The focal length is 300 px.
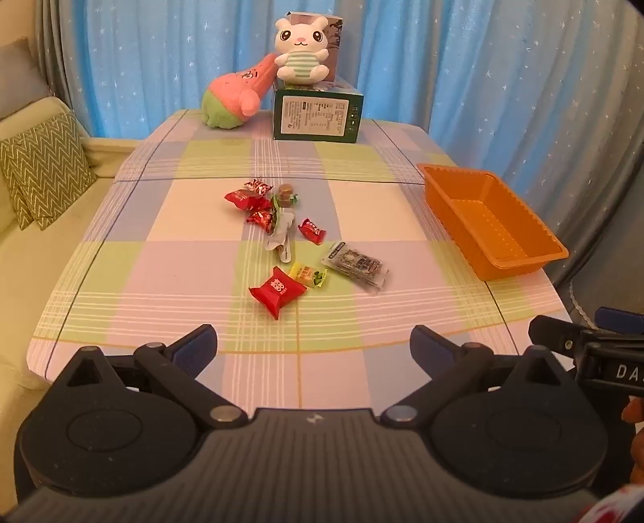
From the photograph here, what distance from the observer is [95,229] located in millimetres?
403

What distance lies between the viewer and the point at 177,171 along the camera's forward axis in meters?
0.539

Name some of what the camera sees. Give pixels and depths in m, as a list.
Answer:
- brown candy [287,189]: 0.512 m
- white bunny plush [301,50]: 0.573 m
- yellow-green candy [308,276]: 0.376 m
- table [161,258]: 0.383 m

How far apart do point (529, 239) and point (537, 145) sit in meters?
0.732

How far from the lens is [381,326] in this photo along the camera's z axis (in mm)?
346

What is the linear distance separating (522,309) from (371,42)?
87.5 cm

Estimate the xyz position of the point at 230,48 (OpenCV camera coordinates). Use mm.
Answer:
(-288, -715, 834)

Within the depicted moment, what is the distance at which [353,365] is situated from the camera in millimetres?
307

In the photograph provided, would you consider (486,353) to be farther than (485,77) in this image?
No

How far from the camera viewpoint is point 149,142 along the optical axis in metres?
0.630

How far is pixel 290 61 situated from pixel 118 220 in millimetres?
496

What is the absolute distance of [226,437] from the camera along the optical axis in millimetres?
51

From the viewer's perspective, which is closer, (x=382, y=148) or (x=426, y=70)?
(x=382, y=148)

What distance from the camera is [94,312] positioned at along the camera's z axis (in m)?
0.303

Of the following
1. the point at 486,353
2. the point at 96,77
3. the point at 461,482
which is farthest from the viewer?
the point at 96,77

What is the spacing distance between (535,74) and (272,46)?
94.1 centimetres

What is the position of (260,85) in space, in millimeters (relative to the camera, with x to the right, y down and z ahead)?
(-137, -437, 683)

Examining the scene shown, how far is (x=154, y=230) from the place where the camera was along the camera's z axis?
0.420 metres
